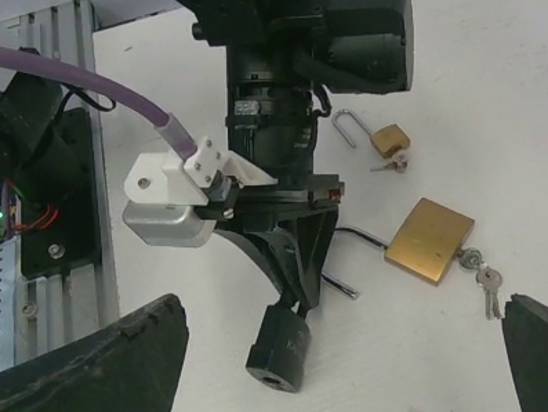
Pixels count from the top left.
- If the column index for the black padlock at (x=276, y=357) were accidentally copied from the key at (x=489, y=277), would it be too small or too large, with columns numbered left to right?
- too large
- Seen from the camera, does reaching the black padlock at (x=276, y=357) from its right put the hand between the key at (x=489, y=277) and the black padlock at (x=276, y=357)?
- yes
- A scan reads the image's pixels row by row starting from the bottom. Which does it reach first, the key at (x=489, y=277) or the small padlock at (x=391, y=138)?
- the key
